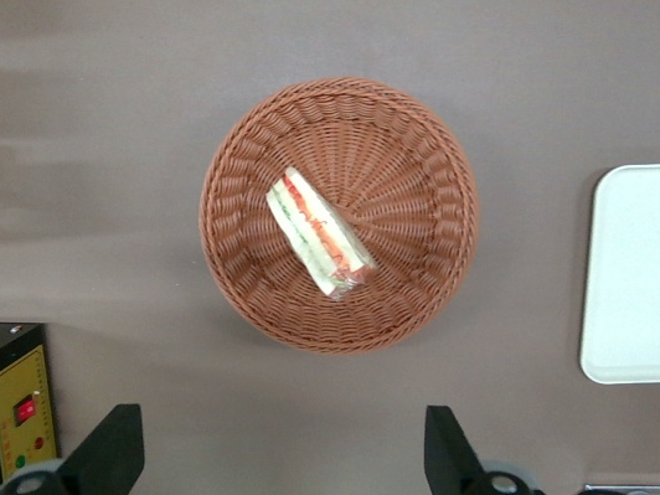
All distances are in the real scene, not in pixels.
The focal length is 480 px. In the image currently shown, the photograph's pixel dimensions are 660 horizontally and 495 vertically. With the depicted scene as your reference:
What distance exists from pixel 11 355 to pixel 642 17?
78.3 cm

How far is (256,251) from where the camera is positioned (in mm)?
559

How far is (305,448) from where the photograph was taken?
62.2cm

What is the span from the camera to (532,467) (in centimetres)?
62.5

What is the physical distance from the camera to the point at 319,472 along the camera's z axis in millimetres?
629

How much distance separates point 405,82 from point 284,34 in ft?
0.464

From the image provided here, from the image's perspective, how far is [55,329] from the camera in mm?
594

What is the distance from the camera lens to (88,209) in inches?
22.23

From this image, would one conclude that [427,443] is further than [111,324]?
No

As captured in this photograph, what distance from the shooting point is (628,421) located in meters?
0.611

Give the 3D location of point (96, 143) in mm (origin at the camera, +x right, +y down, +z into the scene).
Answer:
(-269, -120, 550)

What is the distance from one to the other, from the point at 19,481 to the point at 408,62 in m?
0.521

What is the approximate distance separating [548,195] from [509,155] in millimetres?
67

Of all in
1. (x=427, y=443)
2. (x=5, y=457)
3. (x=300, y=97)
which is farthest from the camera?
(x=5, y=457)

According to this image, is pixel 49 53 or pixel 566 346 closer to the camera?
pixel 49 53

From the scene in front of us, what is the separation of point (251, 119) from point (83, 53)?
0.711 feet

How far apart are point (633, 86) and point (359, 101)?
0.308 metres

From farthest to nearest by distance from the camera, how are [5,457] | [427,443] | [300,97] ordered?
[5,457] > [300,97] > [427,443]

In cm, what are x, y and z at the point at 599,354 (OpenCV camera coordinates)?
(33.3, 13.2, 59.2)

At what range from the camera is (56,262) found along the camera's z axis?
577 millimetres

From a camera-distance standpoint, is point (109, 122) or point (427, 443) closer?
point (427, 443)

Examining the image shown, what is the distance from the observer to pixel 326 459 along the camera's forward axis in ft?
2.050

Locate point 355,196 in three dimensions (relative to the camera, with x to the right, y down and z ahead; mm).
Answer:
(28, -56, 535)
